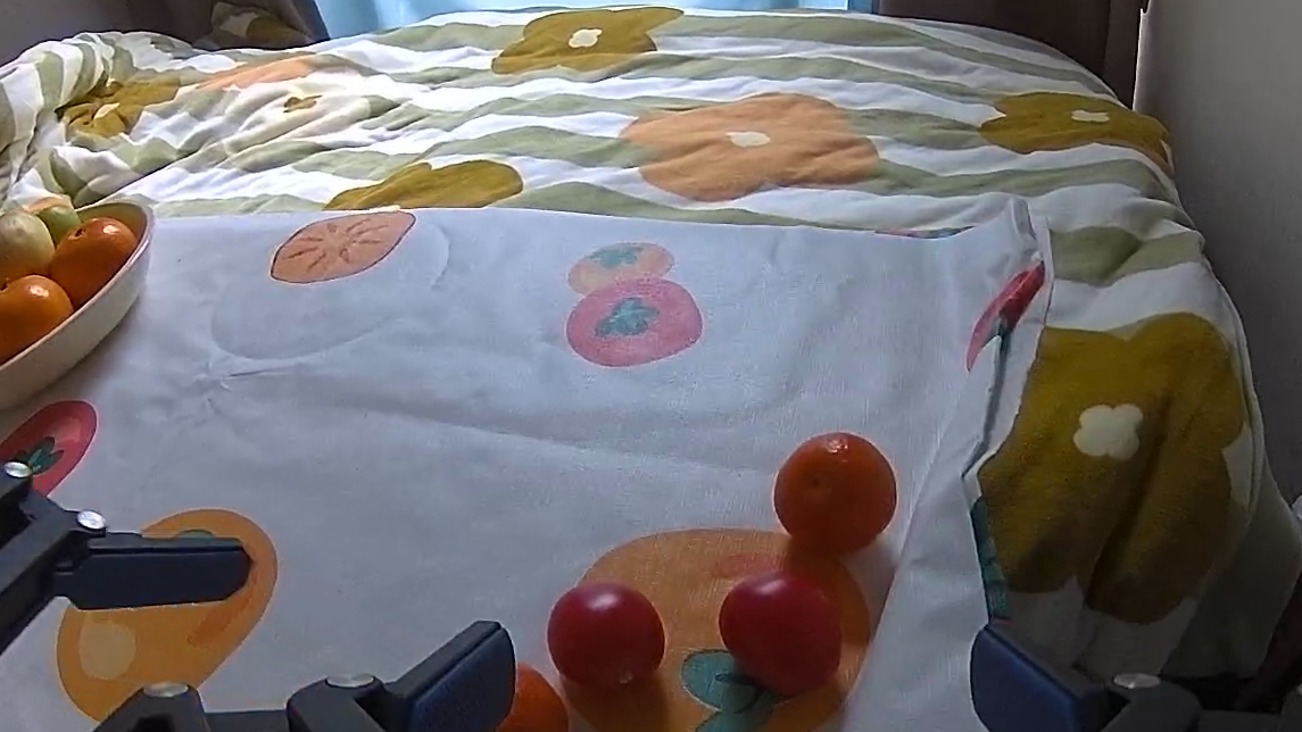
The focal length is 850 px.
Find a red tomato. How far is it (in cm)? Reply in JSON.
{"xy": [607, 640], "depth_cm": 21.9}
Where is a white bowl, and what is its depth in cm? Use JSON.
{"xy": [71, 342], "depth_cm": 33.2}
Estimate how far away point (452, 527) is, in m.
0.274
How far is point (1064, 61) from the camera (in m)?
1.165
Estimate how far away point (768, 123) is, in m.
0.942
